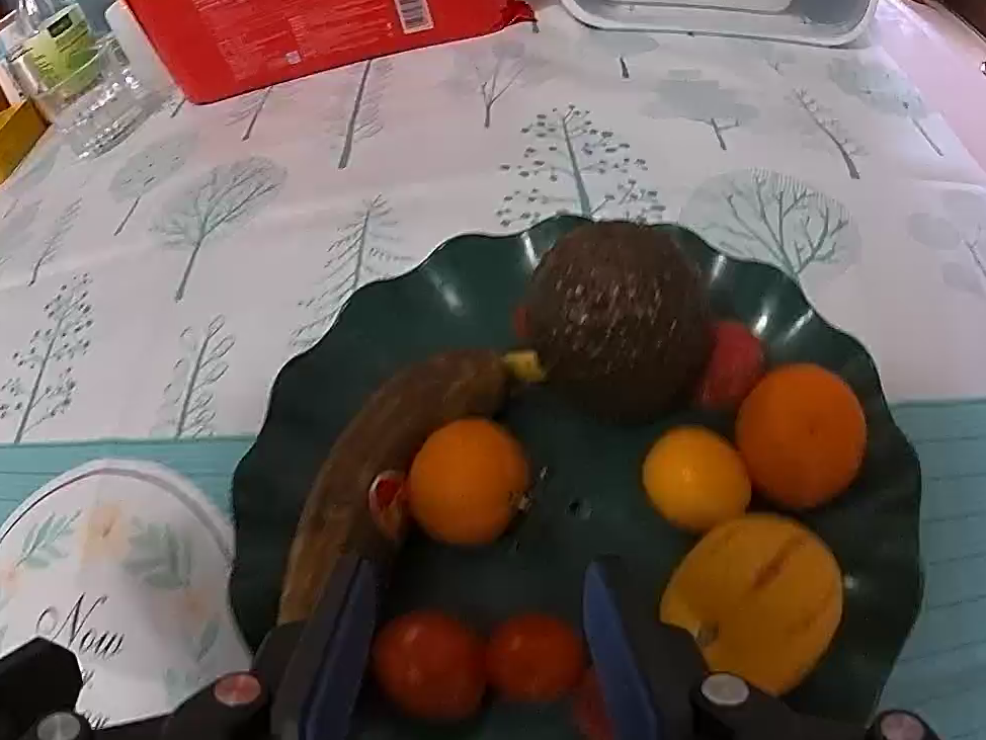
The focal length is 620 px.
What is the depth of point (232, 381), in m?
0.28
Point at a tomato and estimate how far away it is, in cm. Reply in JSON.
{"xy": [427, 657], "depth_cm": 16.9}
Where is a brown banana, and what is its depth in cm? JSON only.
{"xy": [467, 383], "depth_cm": 21.6}
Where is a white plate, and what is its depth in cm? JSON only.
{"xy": [112, 561], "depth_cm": 23.7}
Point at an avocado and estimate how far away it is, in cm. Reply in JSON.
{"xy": [619, 323], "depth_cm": 17.9}
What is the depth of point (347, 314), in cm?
24.8
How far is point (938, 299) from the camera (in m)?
0.23
